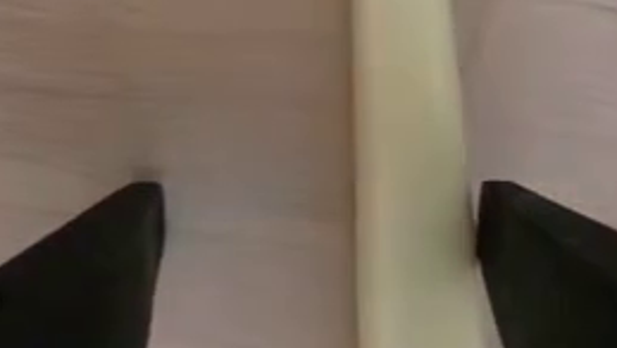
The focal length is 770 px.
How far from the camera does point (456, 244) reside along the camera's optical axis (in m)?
0.100

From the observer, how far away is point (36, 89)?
0.284ft

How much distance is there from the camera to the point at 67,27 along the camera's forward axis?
0.084 m

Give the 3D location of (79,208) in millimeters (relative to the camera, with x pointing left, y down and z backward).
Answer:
(29, 4, -96)

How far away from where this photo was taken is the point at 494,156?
105mm

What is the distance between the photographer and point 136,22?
0.085 m

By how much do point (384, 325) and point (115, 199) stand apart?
0.124 ft

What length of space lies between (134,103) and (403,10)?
0.110 feet

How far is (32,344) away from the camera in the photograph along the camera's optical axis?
63 mm

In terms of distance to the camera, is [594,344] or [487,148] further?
[487,148]

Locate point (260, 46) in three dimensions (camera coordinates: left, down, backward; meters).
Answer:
(0.006, -0.015, -0.087)

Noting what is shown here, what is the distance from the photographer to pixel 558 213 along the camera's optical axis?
9.7 centimetres

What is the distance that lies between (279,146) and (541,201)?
0.111ft

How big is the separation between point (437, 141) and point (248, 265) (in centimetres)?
2.9

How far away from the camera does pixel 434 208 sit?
98 mm

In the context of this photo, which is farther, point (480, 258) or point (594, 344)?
point (480, 258)

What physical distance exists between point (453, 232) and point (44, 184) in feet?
0.167

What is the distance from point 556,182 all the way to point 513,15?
0.086ft

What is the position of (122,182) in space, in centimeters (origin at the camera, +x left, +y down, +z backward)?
(2.3, 0.1, -9.5)

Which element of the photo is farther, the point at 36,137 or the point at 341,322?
the point at 341,322

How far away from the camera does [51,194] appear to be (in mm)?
93
